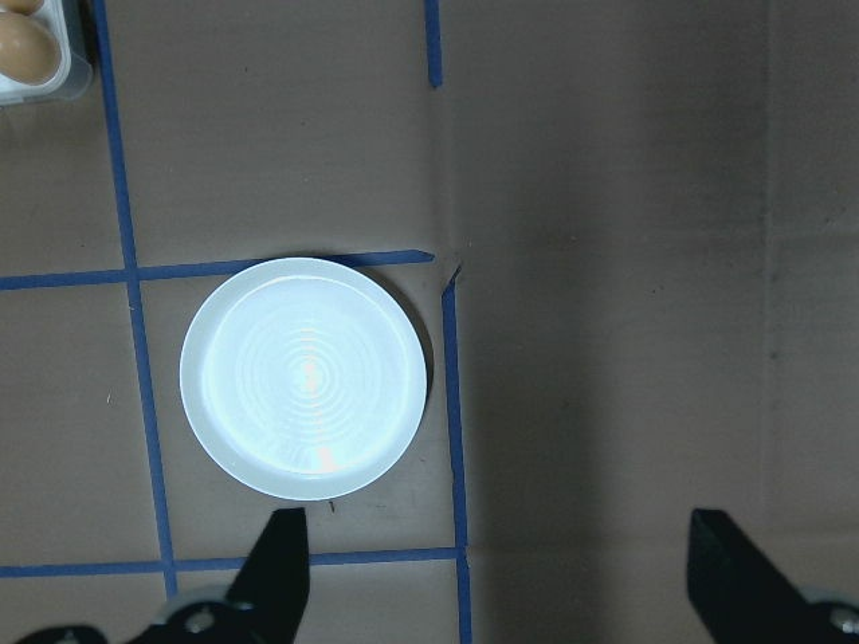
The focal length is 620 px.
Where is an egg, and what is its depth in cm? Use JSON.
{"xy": [27, 46], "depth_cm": 40.6}
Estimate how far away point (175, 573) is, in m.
0.51
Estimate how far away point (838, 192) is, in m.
0.45
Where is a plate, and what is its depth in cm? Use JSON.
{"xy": [305, 380], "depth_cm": 47.5}
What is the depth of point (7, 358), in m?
0.49
